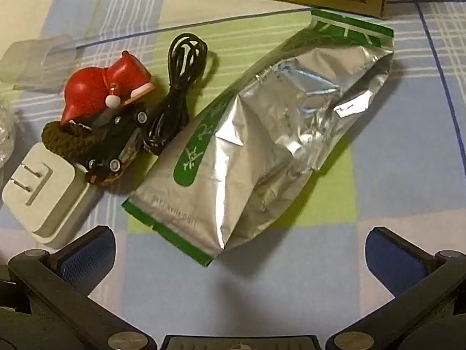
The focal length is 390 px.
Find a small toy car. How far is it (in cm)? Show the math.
Position in the image: (119, 145)
Edge pixels: (86, 180), (145, 108)
Size in pixels = √((145 − 86)² + (180 − 108)²) = 93 px
True size ≈ 6.4 cm
Distance from the camera = focal length × true size / size in pixels = 390 × 6.4 / 93 = 26.8 cm
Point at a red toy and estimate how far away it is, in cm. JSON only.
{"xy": [93, 89], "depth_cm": 26.0}
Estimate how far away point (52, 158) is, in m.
0.25
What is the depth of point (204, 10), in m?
0.32
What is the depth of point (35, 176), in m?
0.24
